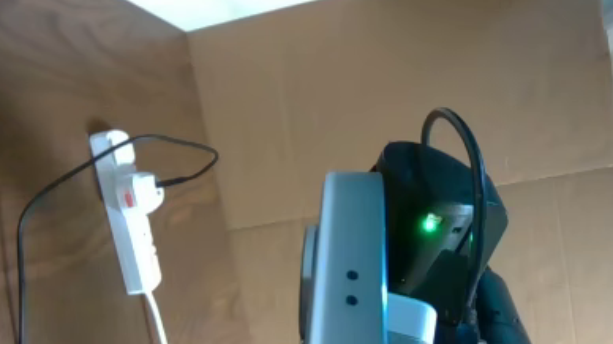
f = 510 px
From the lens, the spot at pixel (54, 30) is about 61 cm away.
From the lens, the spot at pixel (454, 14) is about 96 cm away.
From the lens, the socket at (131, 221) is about 64 cm away.
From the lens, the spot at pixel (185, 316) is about 80 cm away.
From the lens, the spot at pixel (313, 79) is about 103 cm away.
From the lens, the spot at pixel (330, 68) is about 102 cm away.
